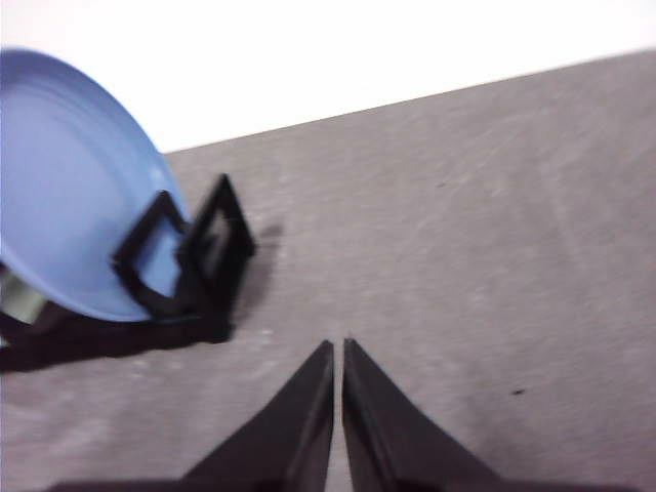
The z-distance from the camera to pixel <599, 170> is 0.40 m.
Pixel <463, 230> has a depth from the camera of 0.37 m.
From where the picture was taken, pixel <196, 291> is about 0.30 m away.
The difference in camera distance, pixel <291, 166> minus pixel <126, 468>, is 0.32 m.
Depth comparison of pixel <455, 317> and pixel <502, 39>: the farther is pixel <502, 39>.
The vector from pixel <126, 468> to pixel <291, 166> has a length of 0.39 m.
